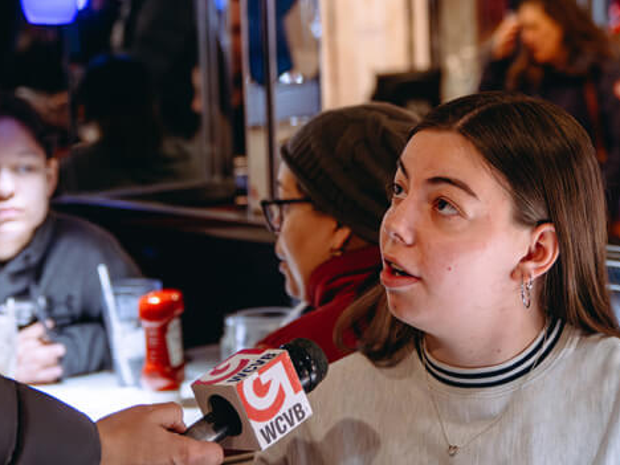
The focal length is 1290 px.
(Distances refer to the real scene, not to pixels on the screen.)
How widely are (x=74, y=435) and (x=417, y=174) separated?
0.61m

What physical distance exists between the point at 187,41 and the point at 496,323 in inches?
179

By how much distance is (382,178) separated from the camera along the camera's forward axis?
2.56 m

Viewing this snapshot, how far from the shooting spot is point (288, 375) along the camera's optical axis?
1672mm

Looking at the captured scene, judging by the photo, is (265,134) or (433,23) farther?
(433,23)

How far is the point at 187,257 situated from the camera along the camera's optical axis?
4.54 metres

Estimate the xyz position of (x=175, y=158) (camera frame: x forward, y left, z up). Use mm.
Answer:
(6186, 647, 357)

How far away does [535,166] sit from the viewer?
71.4 inches

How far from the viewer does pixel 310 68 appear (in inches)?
178

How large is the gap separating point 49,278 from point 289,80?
116cm

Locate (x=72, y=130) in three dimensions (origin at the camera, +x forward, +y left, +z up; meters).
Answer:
(6.13, 1.14, 0.49)

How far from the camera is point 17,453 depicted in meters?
1.50

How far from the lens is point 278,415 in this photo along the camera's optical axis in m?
1.64

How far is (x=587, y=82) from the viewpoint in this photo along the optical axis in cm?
675

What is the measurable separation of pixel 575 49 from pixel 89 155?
259 cm

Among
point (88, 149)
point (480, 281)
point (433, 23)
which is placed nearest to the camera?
point (480, 281)

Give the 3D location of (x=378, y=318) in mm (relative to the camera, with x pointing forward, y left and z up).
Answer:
(1937, -102, -129)

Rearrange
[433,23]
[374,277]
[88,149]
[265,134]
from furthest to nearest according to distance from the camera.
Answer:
[433,23] → [88,149] → [265,134] → [374,277]

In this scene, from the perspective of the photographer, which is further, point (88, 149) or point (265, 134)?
point (88, 149)

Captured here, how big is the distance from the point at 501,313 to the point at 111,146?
4.55 meters

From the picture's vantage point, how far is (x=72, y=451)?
61.2 inches

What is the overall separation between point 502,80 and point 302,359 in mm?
5419

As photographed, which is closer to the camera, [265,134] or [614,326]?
[614,326]
